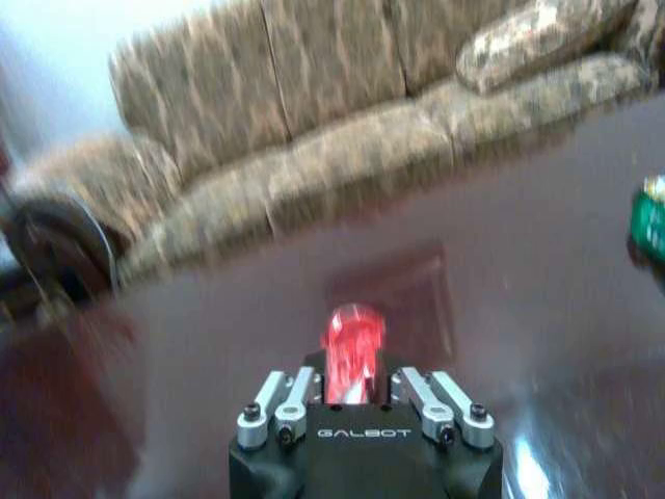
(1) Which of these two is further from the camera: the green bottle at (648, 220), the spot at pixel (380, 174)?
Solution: spot at pixel (380, 174)
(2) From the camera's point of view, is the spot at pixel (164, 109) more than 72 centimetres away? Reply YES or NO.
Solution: YES
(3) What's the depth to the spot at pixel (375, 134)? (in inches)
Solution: 43.7
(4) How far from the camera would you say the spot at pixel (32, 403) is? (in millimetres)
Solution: 473
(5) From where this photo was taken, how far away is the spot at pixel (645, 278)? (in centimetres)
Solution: 29.5
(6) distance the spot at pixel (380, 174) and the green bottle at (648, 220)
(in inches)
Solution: 26.6
